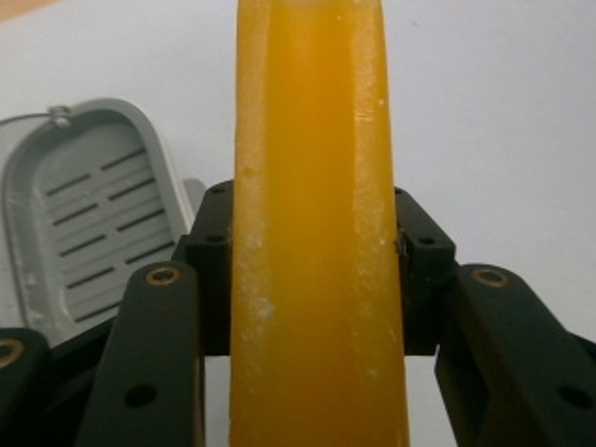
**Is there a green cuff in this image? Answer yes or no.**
No

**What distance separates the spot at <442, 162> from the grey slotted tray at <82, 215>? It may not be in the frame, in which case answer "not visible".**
Approximately 20.7 centimeters

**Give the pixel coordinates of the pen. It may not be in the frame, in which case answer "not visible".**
not visible

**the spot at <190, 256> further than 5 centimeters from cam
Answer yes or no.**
Yes

